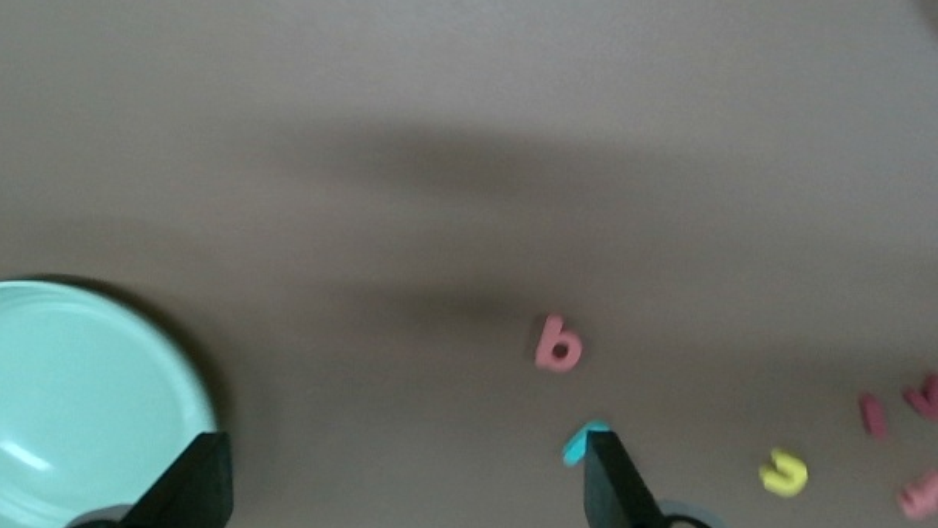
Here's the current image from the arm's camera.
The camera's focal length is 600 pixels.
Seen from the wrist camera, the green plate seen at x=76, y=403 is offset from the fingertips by 23 cm left.
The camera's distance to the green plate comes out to 38 cm.
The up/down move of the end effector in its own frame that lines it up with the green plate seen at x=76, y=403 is 8 cm down.
